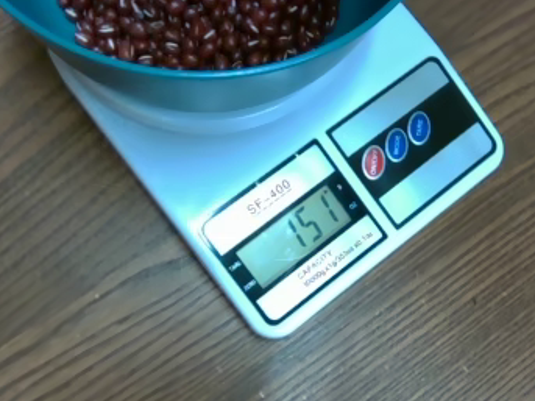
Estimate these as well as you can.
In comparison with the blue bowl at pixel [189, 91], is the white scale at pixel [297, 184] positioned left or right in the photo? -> right
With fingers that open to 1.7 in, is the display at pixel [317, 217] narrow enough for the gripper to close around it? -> yes
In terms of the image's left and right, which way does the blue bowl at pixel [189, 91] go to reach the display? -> right
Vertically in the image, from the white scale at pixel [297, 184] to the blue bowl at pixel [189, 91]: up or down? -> up
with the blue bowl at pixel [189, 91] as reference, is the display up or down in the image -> down
